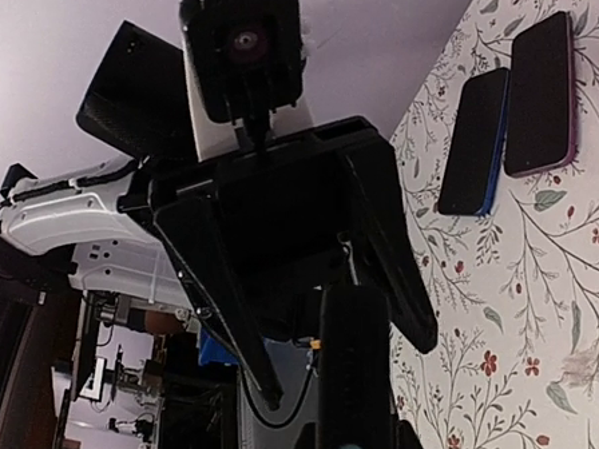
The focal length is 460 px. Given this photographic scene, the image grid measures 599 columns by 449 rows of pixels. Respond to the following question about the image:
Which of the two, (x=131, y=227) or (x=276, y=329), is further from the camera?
(x=276, y=329)

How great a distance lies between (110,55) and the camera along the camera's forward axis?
0.659 feet

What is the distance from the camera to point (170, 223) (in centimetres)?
15.9

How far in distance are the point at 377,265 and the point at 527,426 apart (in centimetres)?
20.1

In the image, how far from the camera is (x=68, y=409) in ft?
10.720

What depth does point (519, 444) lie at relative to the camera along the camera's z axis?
270mm

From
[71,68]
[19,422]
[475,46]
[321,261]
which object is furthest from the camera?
[19,422]

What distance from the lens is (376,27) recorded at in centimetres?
55.7

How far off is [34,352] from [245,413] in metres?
4.560

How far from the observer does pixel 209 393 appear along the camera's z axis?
3555 millimetres

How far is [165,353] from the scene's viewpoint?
12.086 feet

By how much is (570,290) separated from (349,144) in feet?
0.661

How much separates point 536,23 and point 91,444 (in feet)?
12.913

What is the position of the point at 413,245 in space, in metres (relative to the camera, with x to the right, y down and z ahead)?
(0.121, 0.022, 0.475)

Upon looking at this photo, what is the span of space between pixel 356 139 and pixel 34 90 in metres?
0.584

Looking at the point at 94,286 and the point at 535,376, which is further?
the point at 94,286

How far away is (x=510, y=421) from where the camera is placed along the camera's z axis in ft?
0.938

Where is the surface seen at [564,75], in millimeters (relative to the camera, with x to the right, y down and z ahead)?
(204, -116, 299)

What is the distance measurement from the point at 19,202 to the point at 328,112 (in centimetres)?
42.4

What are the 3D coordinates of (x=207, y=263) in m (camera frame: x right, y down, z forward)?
(-0.031, 0.013, 0.150)

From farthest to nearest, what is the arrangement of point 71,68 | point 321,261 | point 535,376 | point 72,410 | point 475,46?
1. point 72,410
2. point 71,68
3. point 475,46
4. point 535,376
5. point 321,261

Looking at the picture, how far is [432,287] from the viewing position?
1.392 feet

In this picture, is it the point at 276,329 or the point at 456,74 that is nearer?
the point at 456,74
